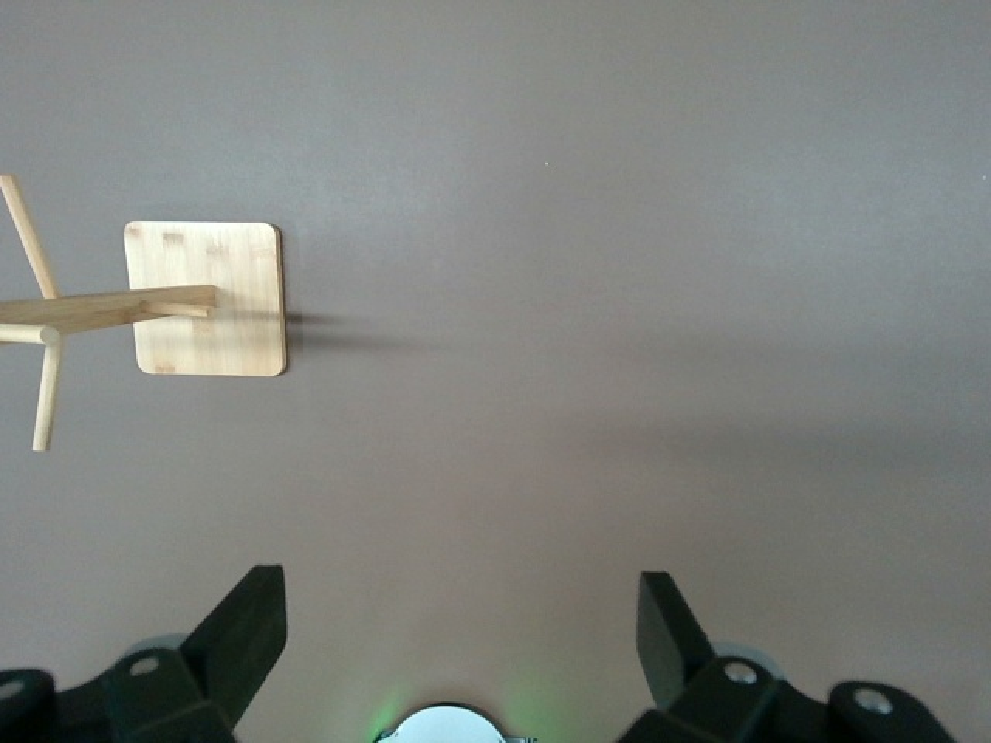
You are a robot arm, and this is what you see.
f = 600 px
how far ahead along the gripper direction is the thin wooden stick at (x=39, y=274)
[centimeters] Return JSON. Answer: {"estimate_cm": 25.8}
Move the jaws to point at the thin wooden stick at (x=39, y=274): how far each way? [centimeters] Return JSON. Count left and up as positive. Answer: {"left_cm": 31.0, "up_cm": 11.2}
